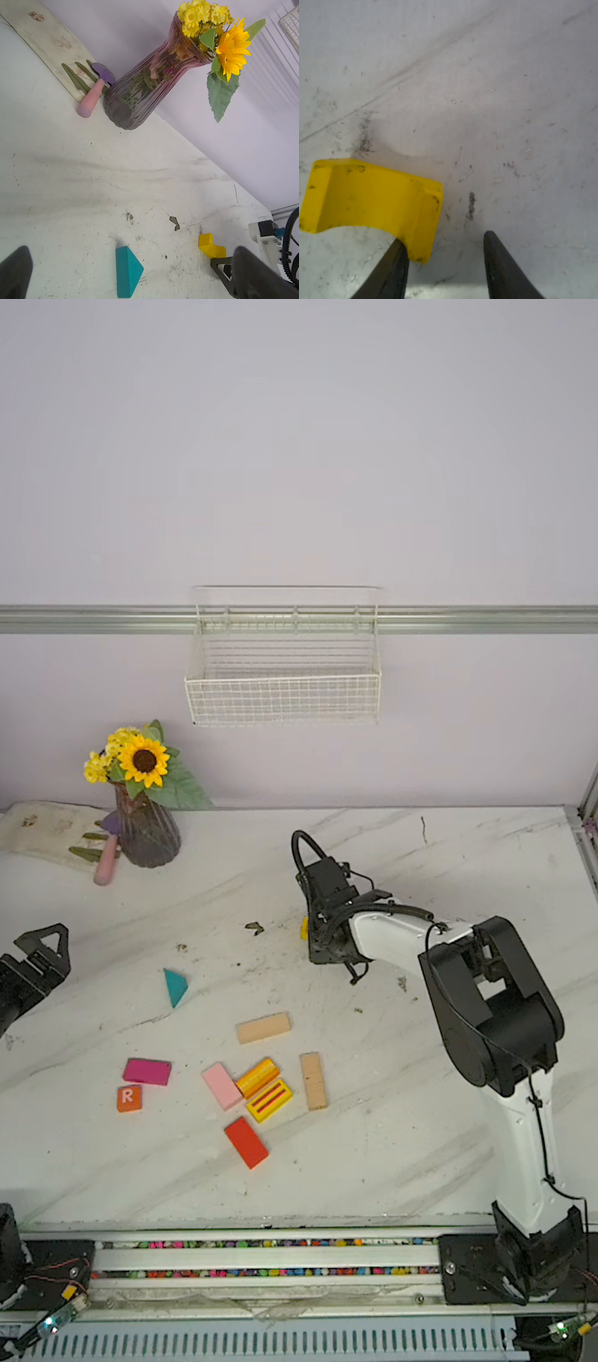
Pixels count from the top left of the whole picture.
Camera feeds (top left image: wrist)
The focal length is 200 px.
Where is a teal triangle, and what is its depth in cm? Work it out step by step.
Position in the image: (127, 273)
Edges: (116, 270), (143, 269)
Apparent size = √((143 - 116)² + (270 - 269)²) = 27 px
Physical size ≈ 3.9 cm
Distance = focal length × physical size / apparent size = 200 × 3.9 / 27 = 28.9 cm
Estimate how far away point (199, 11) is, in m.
0.265
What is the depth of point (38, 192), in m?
0.273
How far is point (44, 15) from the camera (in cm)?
43.3
